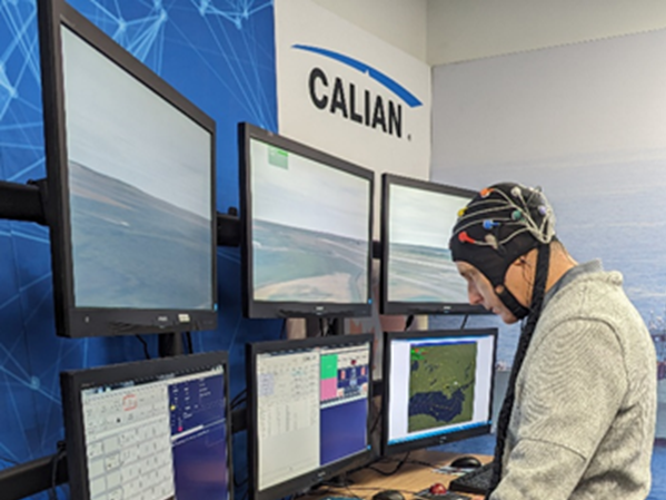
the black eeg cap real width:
0.17 m
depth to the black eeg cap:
1.39 m
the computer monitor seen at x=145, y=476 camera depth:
1.25 m
